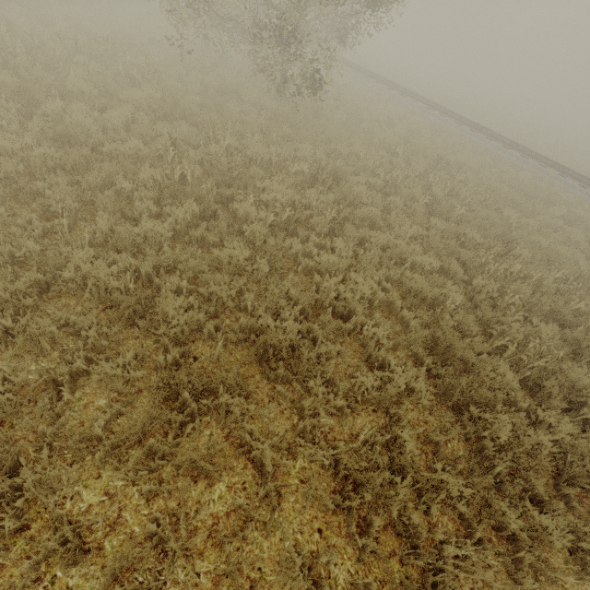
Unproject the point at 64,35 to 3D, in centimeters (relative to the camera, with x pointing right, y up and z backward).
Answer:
(-804, 903, -1027)

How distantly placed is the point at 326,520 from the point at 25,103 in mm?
10787

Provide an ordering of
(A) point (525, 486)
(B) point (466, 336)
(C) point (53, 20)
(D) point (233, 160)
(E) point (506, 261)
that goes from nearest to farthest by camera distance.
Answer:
(A) point (525, 486) → (B) point (466, 336) → (D) point (233, 160) → (E) point (506, 261) → (C) point (53, 20)

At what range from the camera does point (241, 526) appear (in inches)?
117

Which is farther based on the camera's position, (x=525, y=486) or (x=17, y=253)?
(x=17, y=253)

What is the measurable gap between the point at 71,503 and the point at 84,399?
3.35 ft

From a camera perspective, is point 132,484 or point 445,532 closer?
point 132,484

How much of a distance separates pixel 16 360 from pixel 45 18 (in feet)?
48.1

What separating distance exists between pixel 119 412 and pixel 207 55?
15.4 m

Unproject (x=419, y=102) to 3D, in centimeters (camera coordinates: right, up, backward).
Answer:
(827, 1273, -1953)

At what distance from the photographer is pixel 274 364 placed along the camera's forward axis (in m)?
3.83

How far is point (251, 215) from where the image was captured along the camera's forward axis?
18.8 ft

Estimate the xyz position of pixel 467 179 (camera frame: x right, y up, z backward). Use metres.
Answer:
(6.72, 4.49, -11.46)

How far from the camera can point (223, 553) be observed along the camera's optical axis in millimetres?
2811

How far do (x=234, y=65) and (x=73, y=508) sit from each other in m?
17.6

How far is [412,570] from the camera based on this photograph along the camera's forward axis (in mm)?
3115

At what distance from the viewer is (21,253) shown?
4164 millimetres

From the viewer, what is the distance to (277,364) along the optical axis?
4082mm

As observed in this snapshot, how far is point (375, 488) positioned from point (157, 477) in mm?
2336

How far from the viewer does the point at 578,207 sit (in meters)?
13.9

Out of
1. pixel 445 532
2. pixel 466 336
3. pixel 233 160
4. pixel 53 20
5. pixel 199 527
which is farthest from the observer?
pixel 53 20

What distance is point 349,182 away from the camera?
7.98 m
